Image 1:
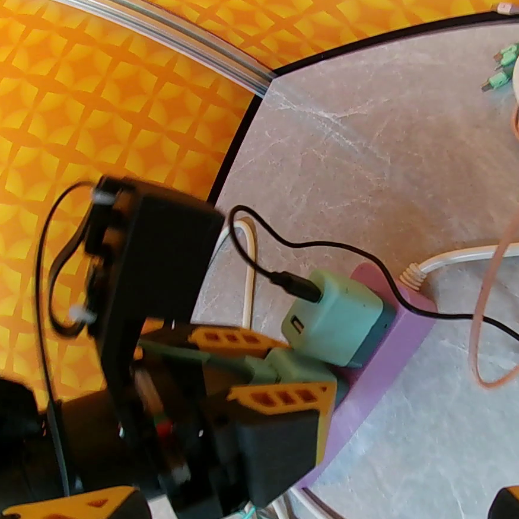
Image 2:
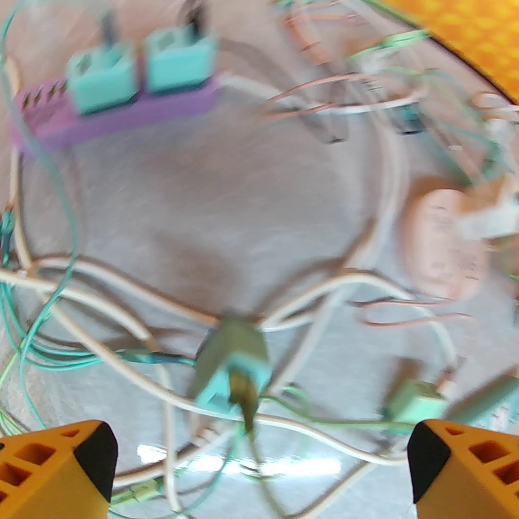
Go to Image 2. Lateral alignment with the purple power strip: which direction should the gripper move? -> Left
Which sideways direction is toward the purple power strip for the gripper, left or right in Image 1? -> Right
